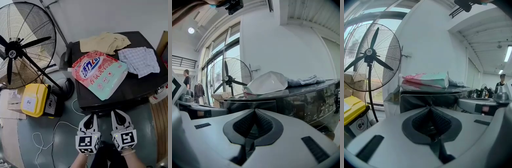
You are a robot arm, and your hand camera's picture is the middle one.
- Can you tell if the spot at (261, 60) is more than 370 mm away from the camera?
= yes
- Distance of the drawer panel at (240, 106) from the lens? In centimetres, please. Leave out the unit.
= 12
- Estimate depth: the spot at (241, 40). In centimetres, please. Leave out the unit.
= 100
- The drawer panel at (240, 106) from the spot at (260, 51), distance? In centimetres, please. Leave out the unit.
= 104
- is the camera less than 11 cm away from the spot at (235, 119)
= yes
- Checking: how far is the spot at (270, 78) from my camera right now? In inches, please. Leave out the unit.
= 8
